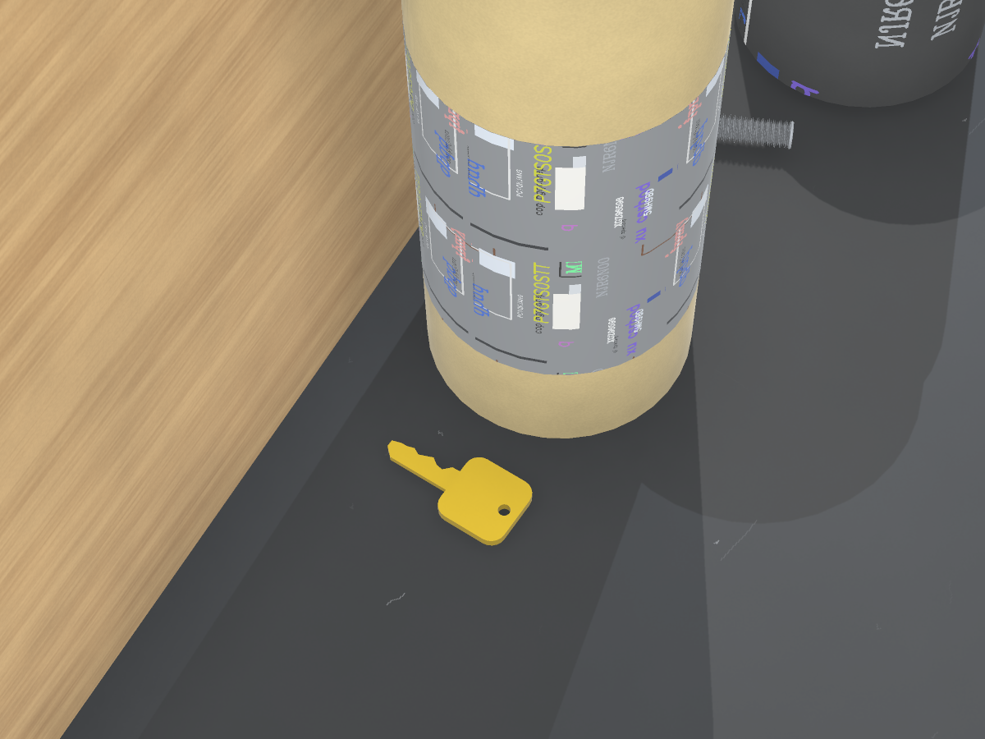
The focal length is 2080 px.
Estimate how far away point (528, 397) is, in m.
0.648
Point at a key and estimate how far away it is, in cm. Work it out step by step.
Pixel: (470, 493)
Opposite edges: (389, 443), (517, 520)
Apparent span = √((517 - 389)² + (520 - 443)²) = 149 px
Actual span ≈ 4.9 cm
Distance from the camera = focal length × actual span / apparent span = 2080 × 4.9 / 149 = 68.4 cm
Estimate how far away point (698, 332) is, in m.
0.688
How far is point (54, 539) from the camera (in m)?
0.556
